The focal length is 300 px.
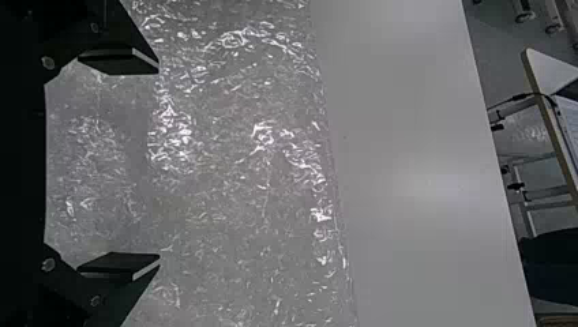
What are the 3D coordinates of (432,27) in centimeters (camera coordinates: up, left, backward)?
(18.2, -18.8, -39.8)

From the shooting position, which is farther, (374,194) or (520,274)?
(520,274)

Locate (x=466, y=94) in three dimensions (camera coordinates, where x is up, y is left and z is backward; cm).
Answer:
(8.9, -22.7, -38.6)

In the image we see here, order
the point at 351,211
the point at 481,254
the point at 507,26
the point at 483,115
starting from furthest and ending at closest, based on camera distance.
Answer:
the point at 507,26
the point at 483,115
the point at 481,254
the point at 351,211

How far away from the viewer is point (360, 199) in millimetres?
257

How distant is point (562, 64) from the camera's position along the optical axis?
88.0cm

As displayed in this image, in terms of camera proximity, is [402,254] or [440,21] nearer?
[402,254]

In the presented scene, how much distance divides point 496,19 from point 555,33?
110.5 centimetres

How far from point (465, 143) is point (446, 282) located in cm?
16.9

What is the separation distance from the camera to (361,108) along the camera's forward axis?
293mm

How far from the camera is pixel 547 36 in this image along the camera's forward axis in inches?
114.38

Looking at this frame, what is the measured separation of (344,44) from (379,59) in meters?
0.05

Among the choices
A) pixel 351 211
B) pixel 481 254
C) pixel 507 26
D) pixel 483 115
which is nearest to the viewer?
pixel 351 211

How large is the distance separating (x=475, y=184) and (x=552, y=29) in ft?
12.38

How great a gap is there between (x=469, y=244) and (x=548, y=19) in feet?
12.70

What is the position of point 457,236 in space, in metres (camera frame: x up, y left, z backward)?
(-0.076, -0.167, -0.300)

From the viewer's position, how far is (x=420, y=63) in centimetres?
36.2

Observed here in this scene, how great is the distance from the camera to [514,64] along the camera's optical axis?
95.59 inches

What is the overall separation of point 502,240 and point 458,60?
9.41 inches

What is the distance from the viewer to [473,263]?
299 mm

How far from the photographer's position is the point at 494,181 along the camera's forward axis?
0.36 m

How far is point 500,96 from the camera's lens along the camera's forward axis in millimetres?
2177

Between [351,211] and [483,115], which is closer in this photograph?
[351,211]
